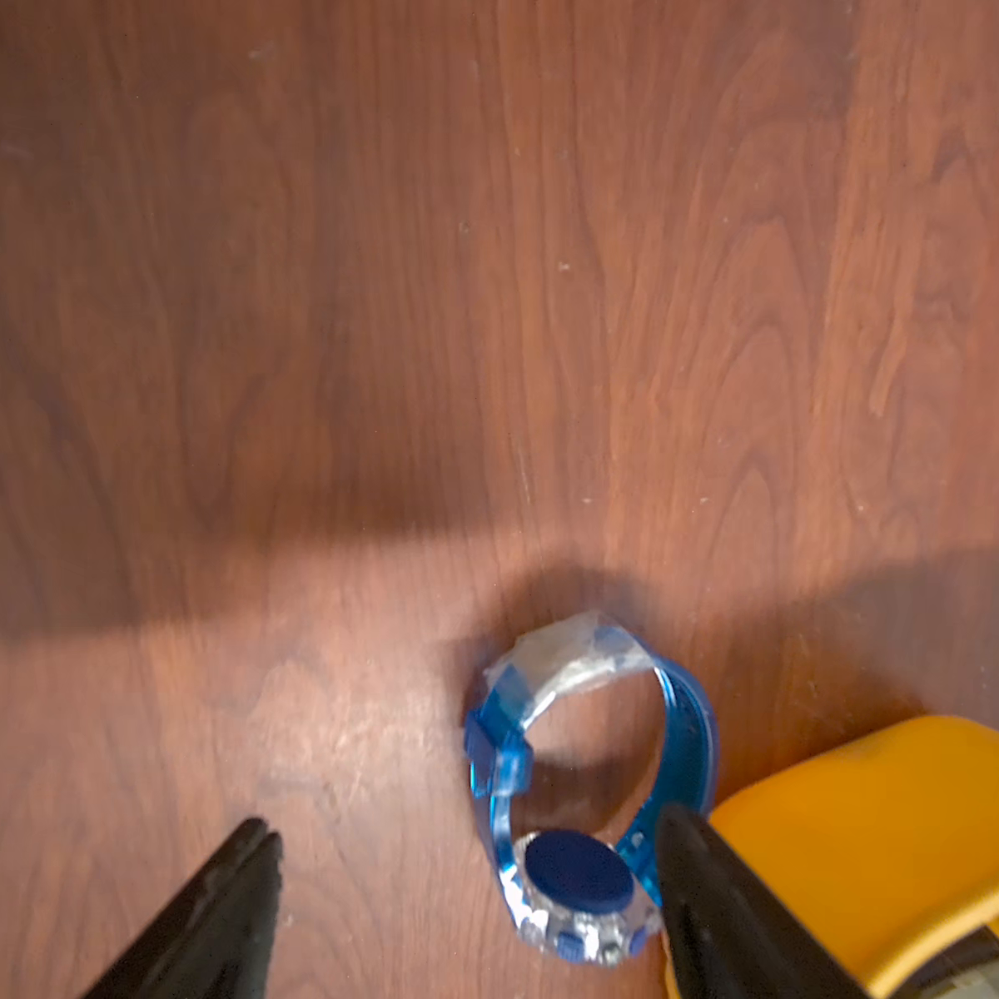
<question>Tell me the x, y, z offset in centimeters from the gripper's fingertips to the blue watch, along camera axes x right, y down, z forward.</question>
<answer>(2.7, 4.1, 5.2)</answer>
